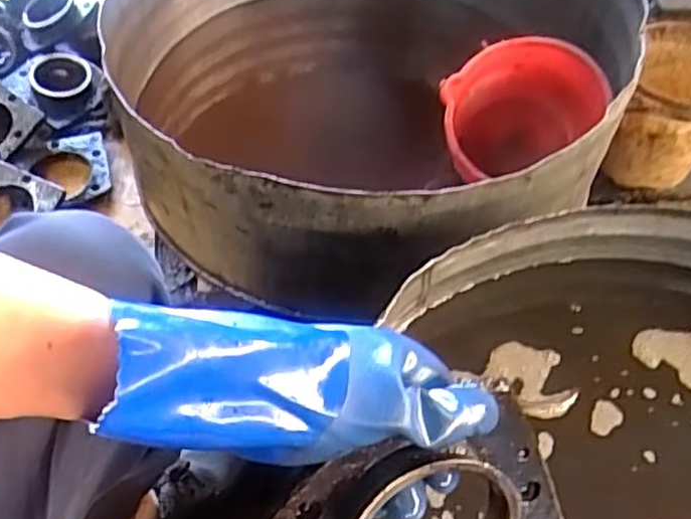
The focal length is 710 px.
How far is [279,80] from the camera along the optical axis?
3.688ft

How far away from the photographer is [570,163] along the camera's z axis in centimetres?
65.8

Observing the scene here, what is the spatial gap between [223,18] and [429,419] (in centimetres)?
78.8

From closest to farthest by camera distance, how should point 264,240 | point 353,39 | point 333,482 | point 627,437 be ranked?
1. point 333,482
2. point 627,437
3. point 264,240
4. point 353,39

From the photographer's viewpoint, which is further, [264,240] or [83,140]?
[83,140]

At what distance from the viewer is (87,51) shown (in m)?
1.217

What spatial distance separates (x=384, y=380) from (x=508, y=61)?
1.891 ft

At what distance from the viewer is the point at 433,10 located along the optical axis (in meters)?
1.048

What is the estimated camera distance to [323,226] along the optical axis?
637 mm

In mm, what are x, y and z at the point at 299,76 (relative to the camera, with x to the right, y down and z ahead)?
(-75, -288, 1128)

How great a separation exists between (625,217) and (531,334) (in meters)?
0.124

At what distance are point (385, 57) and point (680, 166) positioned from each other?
44.1 cm

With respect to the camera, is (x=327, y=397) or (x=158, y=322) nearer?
(x=158, y=322)

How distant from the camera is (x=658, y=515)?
1.735 feet

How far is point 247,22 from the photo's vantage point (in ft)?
3.375

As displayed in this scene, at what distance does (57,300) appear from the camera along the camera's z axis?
1.163ft

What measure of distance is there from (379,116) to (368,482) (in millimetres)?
861

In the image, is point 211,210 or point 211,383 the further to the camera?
point 211,210

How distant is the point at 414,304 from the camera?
1.997ft

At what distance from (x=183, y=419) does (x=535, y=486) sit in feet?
0.753

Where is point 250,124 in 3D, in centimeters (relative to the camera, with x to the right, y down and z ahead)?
(-15.4, -21.8, 114.4)

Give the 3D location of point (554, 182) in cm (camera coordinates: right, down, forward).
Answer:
(18.6, -6.9, 66.0)

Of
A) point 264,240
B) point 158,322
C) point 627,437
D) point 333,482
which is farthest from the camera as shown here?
point 264,240
